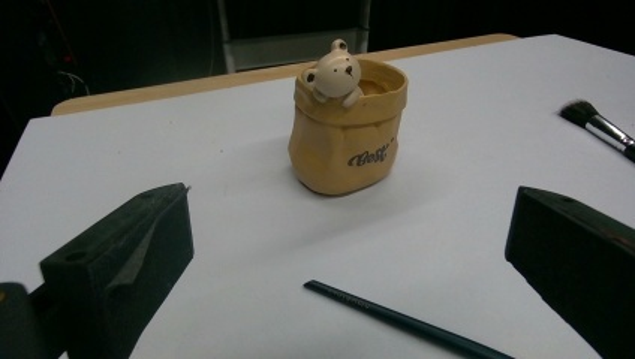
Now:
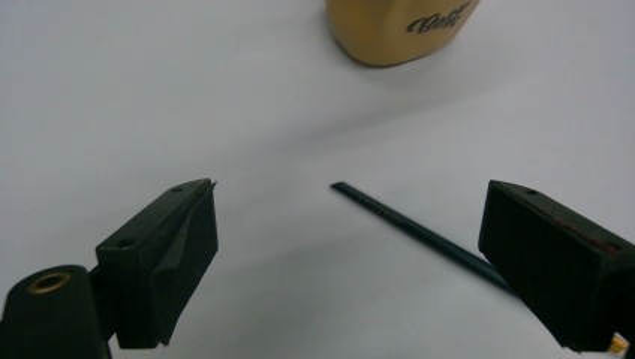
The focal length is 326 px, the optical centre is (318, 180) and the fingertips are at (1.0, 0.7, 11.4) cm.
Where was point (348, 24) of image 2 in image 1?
[306, 167]
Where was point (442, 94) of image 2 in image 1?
[388, 210]
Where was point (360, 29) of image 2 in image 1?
[315, 168]
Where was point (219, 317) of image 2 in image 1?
out of view
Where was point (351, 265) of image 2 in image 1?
[326, 354]
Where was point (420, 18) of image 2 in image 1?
[355, 155]
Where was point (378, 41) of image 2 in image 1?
[329, 174]
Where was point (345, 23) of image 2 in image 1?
[304, 166]
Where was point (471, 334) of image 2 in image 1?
out of view
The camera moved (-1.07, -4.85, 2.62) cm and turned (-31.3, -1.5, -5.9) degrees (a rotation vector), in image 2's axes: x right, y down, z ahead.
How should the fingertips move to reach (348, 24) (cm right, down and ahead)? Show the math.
Same point in image 1: (306, 167)
Lens distortion: small
With the camera's turn undone = (306, 167) rotated by (31.3, 1.5, 5.9) degrees = (326, -37)
Shift in y = -37 - 24 = -61 px
Pixels from centre = -37 - 180 = -217 px
Depth = (focal length * move down - pixels from centre * move ahead) / shift = (326 * (-4.85) - (-217) * 2.62) / (-61) = (-1581.1 - (-568.54)) / (-61) = -1012.56 / (-61) = 16.6 cm
Right of the camera = (x - centre x) * depth / focal length = (348 - 318) * 16.6 / 326 = 1.5 cm
Down from the camera = (y - centre y) * depth / focal length = (24 - 180) * 16.6 / 326 = -7.9 cm
Offset = (right, down, depth) - fingertips = (1.5, -7.9, 16.6) - (1.0, 0.7, 11.4) = (0.5, -8.6, 5.2) cm
Between the fingers? no
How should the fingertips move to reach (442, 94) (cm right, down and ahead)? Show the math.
Same point in image 1: (388, 210)
Lens distortion: small
With the camera's turn undone = (388, 210) rotated by (31.3, 1.5, 5.9) degrees = (411, 30)
Shift in y = 30 - 94 = -64 px
Pixels from centre = 30 - 180 = -150 px
Depth = (focal length * move down - pixels from centre * move ahead) / shift = (326 * (-4.85) - (-150) * 2.62) / (-64) = (-1581.1 - (-393)) / (-64) = -1188.1 / (-64) = 18.6 cm
Right of the camera = (x - centre x) * depth / focal length = (442 - 318) * 18.6 / 326 = 7.1 cm
Down from the camera = (y - centre y) * depth / focal length = (94 - 180) * 18.6 / 326 = -4.9 cm
Offset = (right, down, depth) - fingertips = (7.1, -4.9, 18.6) - (1.0, 0.7, 11.4) = (6.1, -5.6, 7.2) cm
Between the fingers? no
